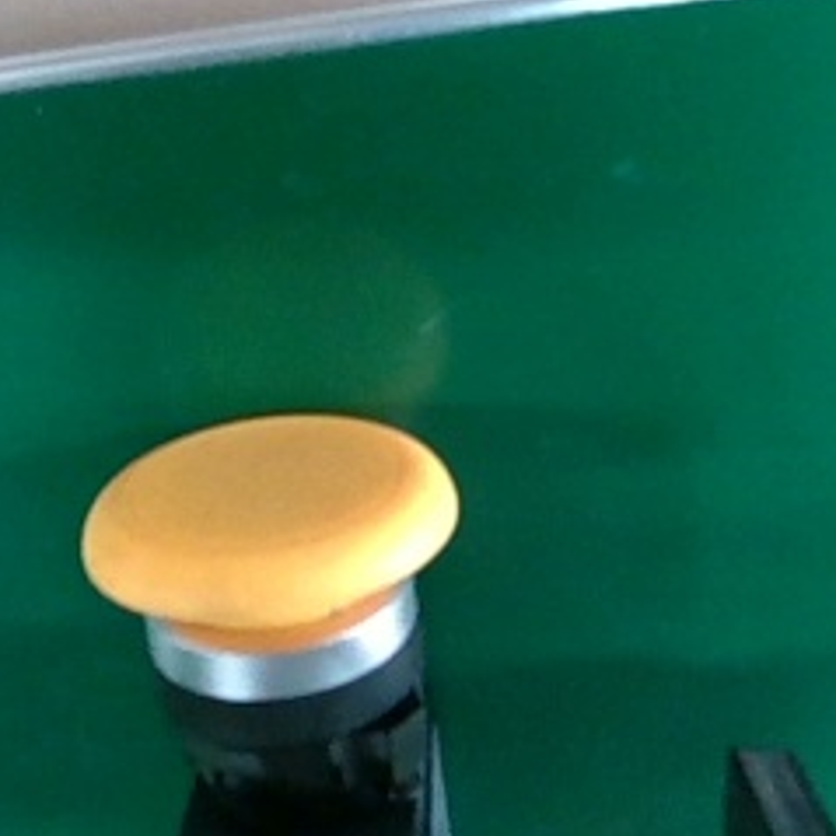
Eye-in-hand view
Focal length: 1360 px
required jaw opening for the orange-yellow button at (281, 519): 3.8 cm
